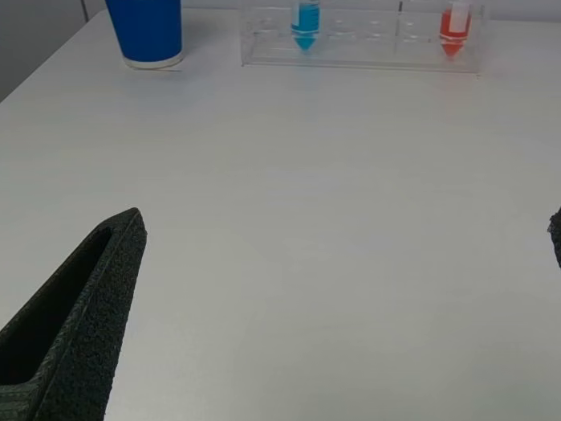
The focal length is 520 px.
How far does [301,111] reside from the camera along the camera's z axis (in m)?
0.46

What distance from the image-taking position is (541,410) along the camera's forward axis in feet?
0.75

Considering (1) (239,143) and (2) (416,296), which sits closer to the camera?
(2) (416,296)

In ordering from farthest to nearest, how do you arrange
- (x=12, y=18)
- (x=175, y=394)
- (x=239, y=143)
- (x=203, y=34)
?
(x=12, y=18), (x=203, y=34), (x=239, y=143), (x=175, y=394)

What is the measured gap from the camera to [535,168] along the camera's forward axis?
0.38m

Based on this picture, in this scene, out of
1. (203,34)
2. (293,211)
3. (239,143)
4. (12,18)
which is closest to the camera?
(293,211)

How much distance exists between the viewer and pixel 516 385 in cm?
23.8

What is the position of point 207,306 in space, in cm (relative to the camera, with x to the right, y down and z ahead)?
(-3.9, 5.3, 28.3)

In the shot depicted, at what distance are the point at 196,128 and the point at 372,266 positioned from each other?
0.20 meters

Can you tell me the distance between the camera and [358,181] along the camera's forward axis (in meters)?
0.37

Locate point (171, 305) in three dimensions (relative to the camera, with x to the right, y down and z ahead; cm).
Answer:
(-5.9, 5.2, 28.4)

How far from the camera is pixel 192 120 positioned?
17.59 inches

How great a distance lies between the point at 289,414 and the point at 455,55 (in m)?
0.43

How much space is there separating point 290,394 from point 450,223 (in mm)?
162

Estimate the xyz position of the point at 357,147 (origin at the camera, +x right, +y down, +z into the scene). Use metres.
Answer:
(0.062, -0.049, 0.409)

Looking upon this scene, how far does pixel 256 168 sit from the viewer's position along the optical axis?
388 mm

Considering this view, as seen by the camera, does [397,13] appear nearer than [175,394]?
No

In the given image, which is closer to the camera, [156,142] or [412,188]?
[412,188]

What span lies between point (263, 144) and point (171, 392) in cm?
22.3

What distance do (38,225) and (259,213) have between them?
0.14 meters

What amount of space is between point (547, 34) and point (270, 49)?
339mm

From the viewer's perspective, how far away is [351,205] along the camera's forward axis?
1.149 feet

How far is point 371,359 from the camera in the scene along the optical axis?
252 millimetres
